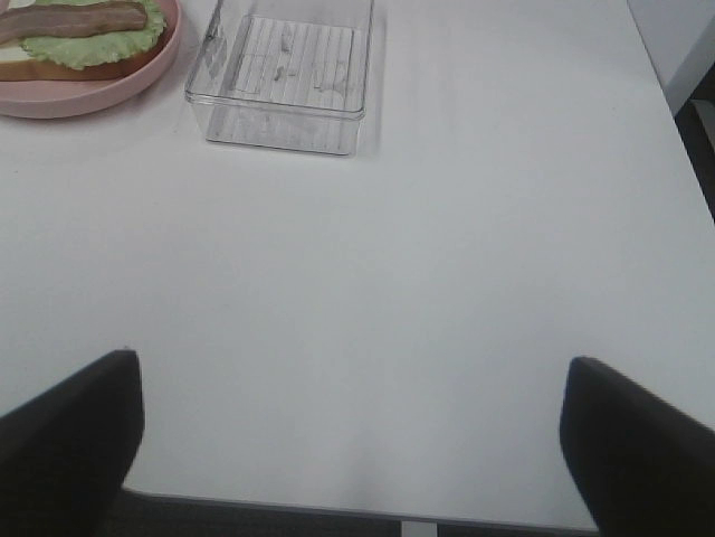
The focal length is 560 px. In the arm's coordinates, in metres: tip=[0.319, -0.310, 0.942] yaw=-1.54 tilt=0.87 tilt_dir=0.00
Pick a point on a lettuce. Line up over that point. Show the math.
Lettuce: pixel (75, 53)
Going straight down, the gripper lands at: (335, 493)
Offset right in the image ≈ -0.209 m
Offset up in the image ≈ 0.325 m
Image right, in the arm's axes = (cos(yaw), sin(yaw)) = (cos(-1.54), sin(-1.54)) = (0.031, -1.000)
Image up, in the arm's axes = (-sin(yaw), cos(yaw)) = (1.000, 0.031)
Move = offset right × image right + offset up × image up = -0.209 × (0.031, -1.000) + 0.325 × (1.000, 0.031) = (0.319, 0.219) m
Target = tip + move = (0.319, -0.310) + (0.319, 0.219) = (0.638, -0.091) m
Length of the move = √(0.319² + 0.219²) = 0.387 m
Lined up already (within 0.02 m)? 0.387 ≥ 0.02, so no
